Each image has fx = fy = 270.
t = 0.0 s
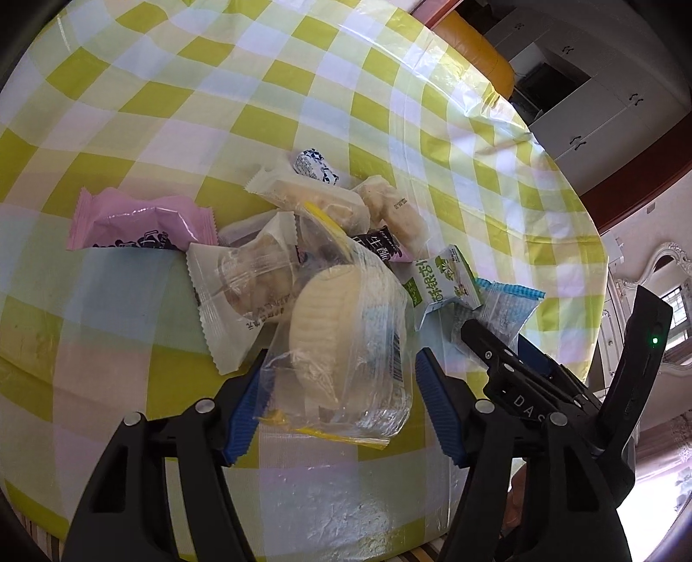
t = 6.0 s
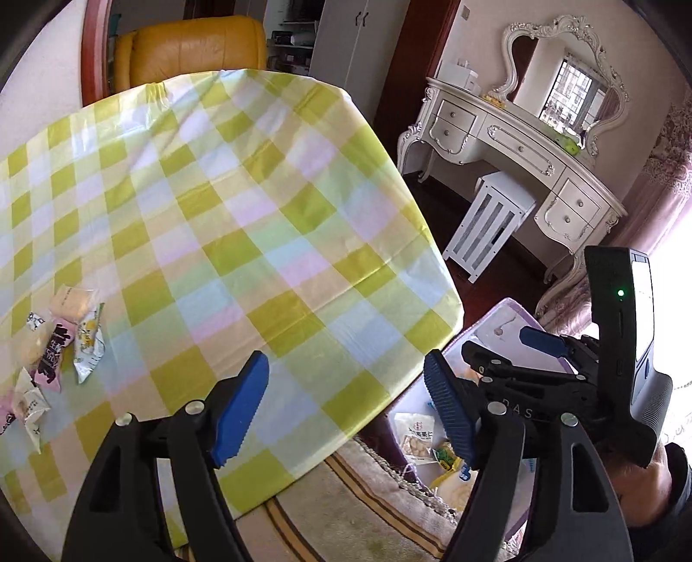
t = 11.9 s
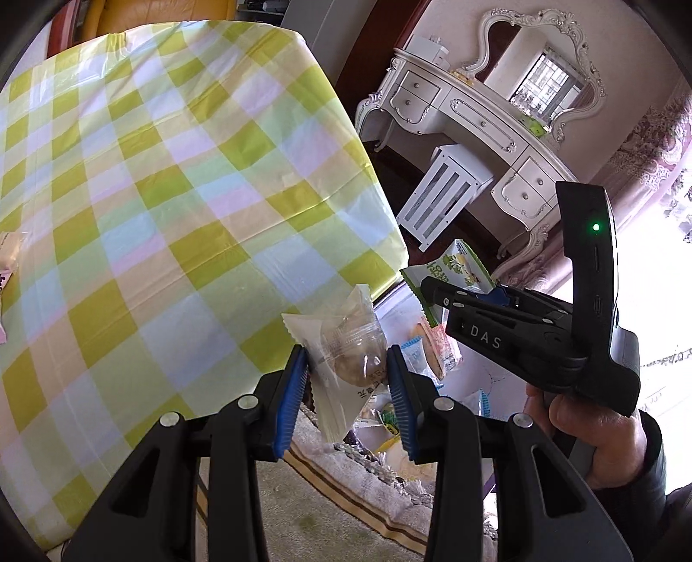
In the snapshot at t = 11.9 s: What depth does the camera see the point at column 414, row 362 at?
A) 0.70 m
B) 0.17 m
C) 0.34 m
C
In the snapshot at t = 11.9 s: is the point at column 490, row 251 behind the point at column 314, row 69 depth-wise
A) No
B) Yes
B
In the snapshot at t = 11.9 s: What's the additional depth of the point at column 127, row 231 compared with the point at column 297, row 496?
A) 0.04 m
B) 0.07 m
B
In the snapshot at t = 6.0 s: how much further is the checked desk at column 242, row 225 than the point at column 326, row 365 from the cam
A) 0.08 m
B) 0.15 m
A
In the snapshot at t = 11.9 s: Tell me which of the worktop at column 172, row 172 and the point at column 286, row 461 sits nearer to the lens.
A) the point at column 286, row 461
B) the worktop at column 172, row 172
A
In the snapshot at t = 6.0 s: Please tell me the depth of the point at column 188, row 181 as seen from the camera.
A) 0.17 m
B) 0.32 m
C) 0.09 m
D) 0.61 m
B
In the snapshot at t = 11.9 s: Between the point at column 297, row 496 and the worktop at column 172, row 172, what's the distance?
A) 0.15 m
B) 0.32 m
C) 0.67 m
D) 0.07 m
B
